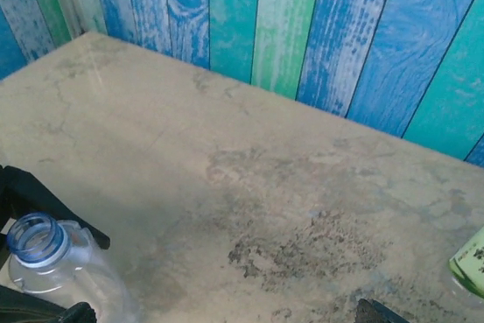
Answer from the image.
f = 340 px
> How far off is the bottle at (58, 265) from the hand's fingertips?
The bottle at (58, 265) lies roughly 15.7 cm from the fingertips.
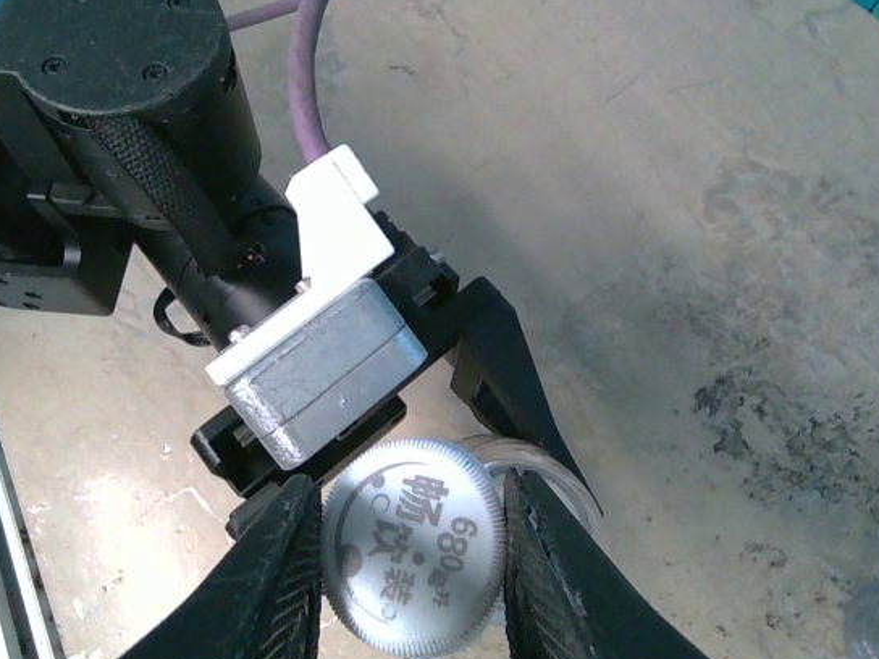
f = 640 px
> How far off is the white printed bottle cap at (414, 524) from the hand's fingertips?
The white printed bottle cap at (414, 524) lies roughly 0.3 cm from the fingertips.
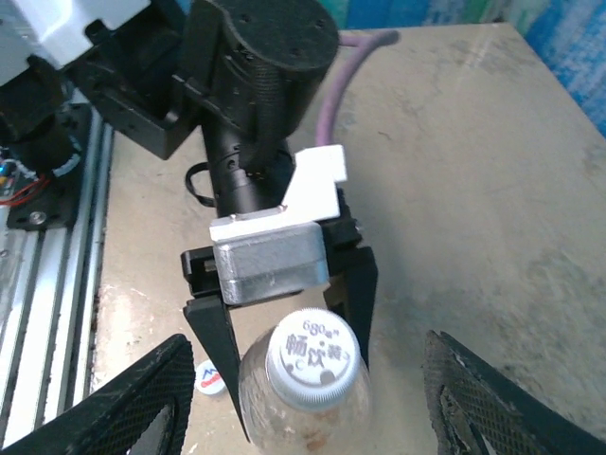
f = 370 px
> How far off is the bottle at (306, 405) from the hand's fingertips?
The bottle at (306, 405) lies roughly 2.7 cm from the fingertips.
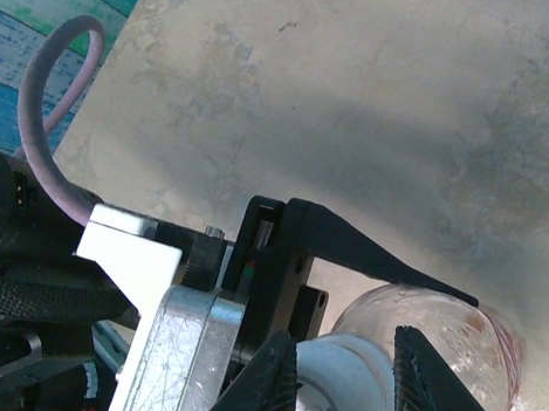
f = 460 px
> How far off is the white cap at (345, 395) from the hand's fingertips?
The white cap at (345, 395) lies roughly 1.4 cm from the fingertips.
